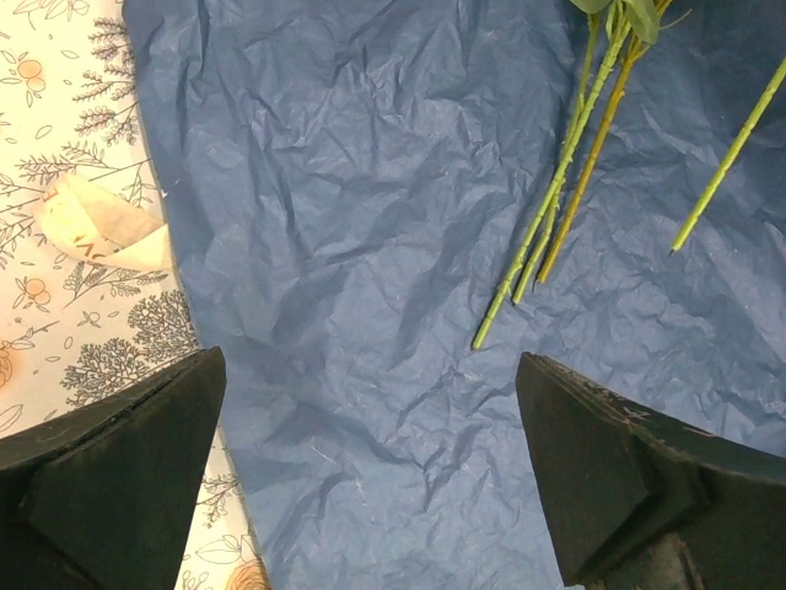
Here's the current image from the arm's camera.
**Question:** Grasp planning: width of the cream ribbon at pixel (102, 232), in centimetres? Just the number.
**Answer:** 4.1

**Question:** Now find how far the crinkled blue paper at pixel (355, 119) is from the cream ribbon at pixel (102, 232). (Unit: centimetres) Just the number.
**Answer:** 16.9

